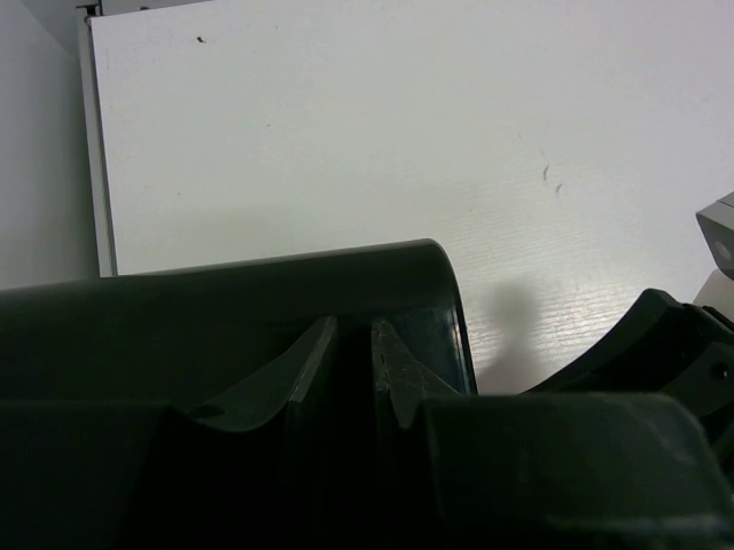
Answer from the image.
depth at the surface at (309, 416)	87 millimeters
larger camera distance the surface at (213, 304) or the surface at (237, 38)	the surface at (237, 38)
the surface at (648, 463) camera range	31 millimeters
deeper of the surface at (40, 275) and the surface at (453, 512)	the surface at (40, 275)
